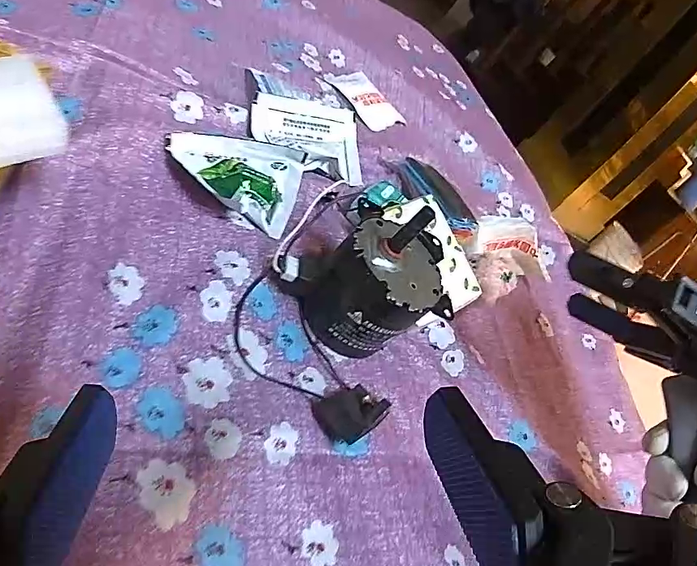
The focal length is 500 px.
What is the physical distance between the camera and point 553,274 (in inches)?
19.51

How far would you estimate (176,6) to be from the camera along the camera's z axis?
37.6 cm

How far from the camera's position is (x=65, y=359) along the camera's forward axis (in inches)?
6.75

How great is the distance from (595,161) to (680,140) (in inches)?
17.98

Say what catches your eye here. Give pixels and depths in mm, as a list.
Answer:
- black plug (352, 412): 230 mm
- black motor (370, 298): 236 mm

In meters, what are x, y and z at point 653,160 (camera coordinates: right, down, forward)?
(1.433, -0.529, 1.948)

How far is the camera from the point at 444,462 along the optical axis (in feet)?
0.34

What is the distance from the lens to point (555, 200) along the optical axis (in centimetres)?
216.6

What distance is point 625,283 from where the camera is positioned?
0.797 feet

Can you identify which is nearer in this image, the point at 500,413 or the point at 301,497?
the point at 301,497

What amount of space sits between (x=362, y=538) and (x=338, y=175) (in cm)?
23.6

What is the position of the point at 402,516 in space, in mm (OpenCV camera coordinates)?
(30, 114, 226)

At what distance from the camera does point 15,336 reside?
0.531ft

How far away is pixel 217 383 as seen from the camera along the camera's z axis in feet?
0.69

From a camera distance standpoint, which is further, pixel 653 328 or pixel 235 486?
pixel 653 328

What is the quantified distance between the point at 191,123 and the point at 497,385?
26.8 cm

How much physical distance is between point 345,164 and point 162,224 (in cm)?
15.5

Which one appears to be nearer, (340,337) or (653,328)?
(340,337)
